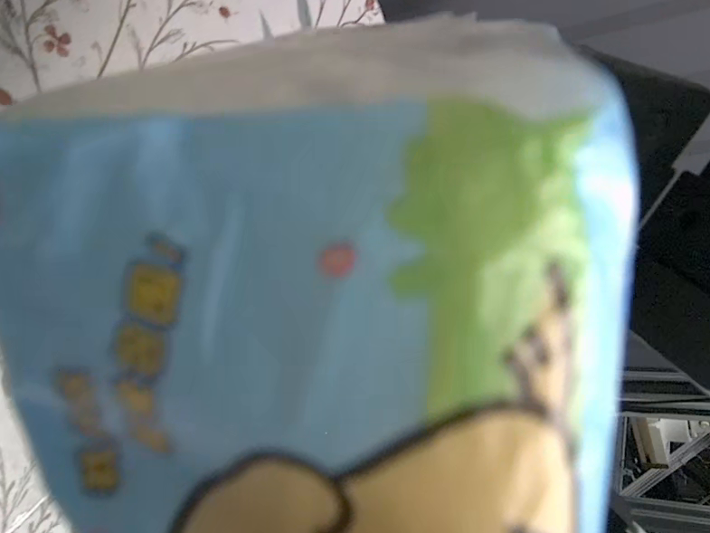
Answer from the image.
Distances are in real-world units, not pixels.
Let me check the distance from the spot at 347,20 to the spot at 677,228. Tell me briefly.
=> Just about 0.303 metres.
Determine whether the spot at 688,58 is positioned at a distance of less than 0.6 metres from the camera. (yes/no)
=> yes
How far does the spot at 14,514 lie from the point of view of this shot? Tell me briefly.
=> About 0.221 metres from the camera.
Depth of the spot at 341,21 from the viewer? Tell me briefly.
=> Approximately 0.407 metres.
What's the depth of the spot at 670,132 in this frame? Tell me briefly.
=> 0.163 metres or so.
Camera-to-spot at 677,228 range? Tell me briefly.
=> About 0.172 metres.
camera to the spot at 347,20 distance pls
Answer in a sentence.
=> The camera is 0.415 metres from the spot at 347,20.
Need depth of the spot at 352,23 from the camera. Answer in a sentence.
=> It's about 0.418 metres away.
